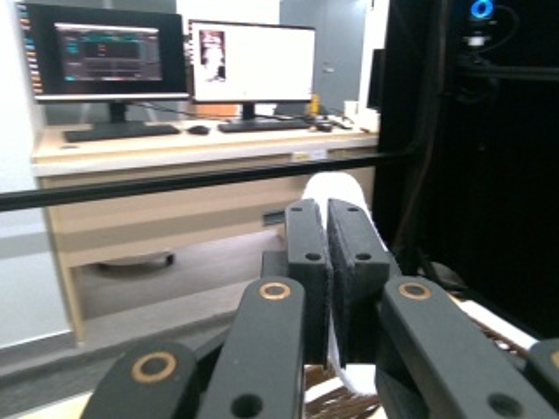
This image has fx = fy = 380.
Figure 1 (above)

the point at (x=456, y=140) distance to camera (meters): 1.54
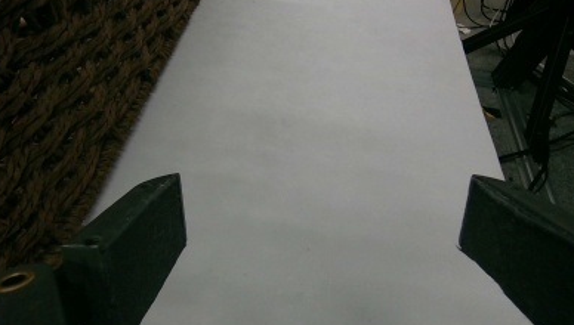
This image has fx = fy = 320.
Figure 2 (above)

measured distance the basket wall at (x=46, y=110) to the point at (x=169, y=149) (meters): 0.06
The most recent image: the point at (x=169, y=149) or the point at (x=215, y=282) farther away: point at (x=169, y=149)
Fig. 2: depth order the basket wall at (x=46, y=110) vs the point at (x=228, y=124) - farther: point at (x=228, y=124)
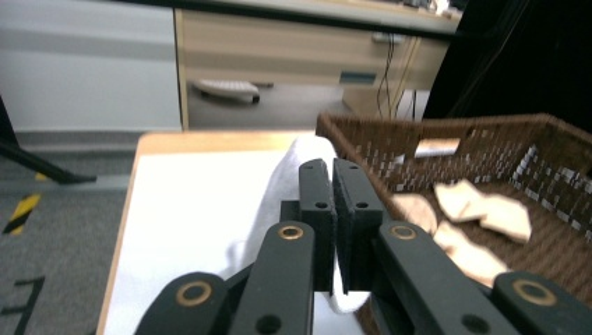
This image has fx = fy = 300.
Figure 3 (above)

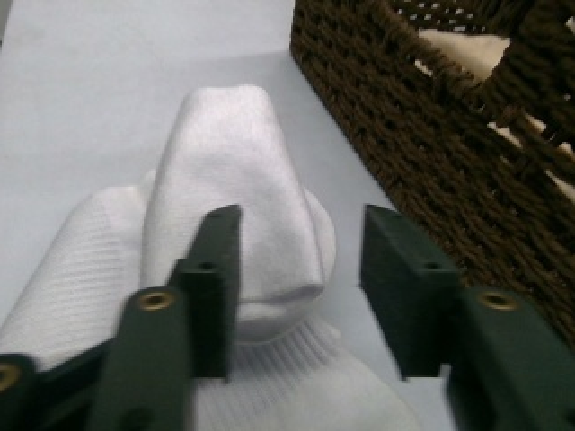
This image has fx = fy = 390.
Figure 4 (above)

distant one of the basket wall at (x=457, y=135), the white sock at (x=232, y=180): basket wall
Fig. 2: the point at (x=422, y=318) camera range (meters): 0.14
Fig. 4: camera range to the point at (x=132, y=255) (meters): 0.16
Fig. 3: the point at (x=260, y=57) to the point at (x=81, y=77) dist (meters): 0.75
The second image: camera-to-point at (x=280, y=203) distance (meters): 0.17
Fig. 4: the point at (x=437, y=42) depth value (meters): 0.27
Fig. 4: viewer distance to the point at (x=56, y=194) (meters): 0.19
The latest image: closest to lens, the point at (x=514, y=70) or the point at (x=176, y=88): point at (x=514, y=70)
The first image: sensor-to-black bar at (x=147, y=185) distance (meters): 1.08
